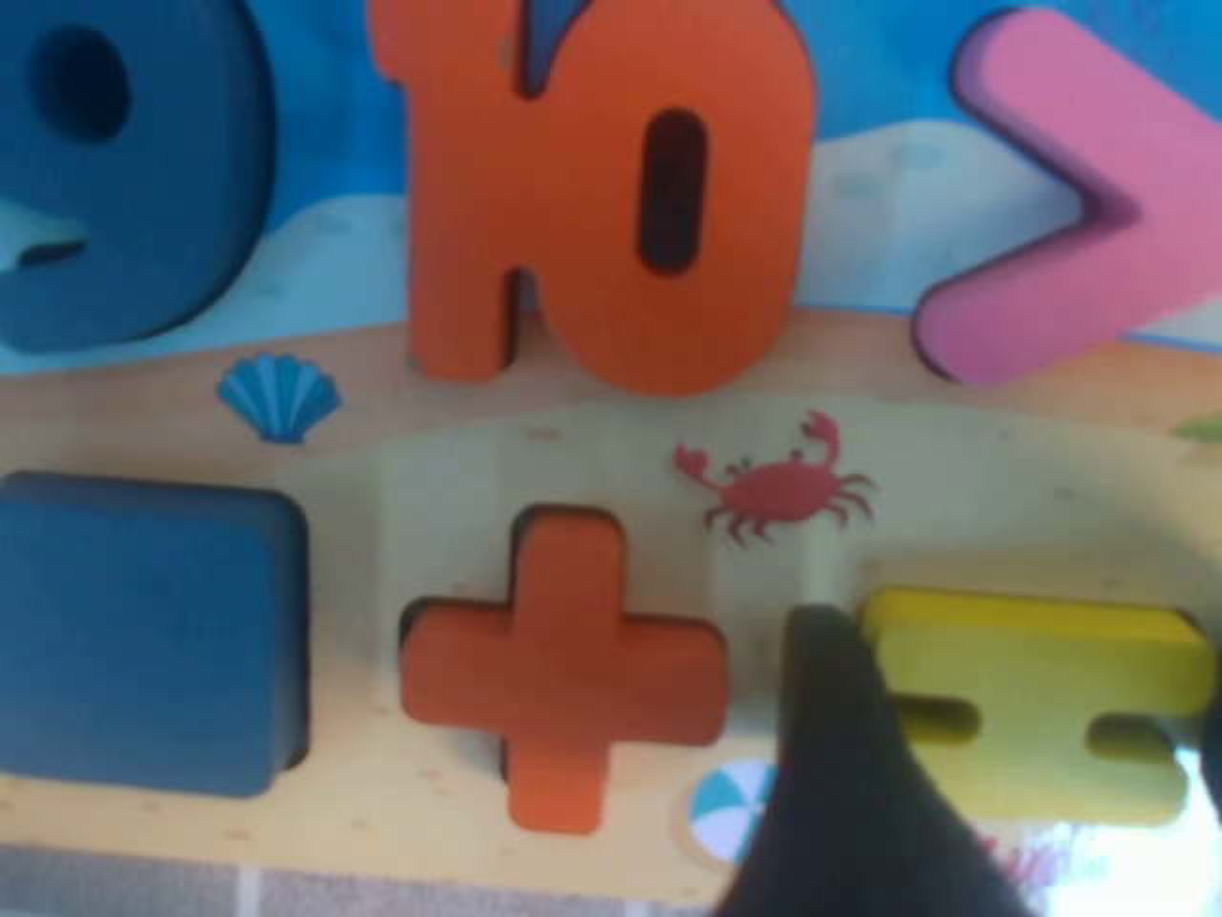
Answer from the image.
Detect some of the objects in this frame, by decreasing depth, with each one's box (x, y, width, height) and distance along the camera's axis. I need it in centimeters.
1. orange plus sign block: [401, 510, 328, 323]; 12.2 cm
2. blue square block: [0, 472, 309, 325]; 12.2 cm
3. wooden puzzle board: [0, 311, 1222, 606]; 11.8 cm
4. orange number 10 block: [369, 0, 446, 395]; 11.1 cm
5. pink arrow block: [915, 10, 307, 374]; 10.4 cm

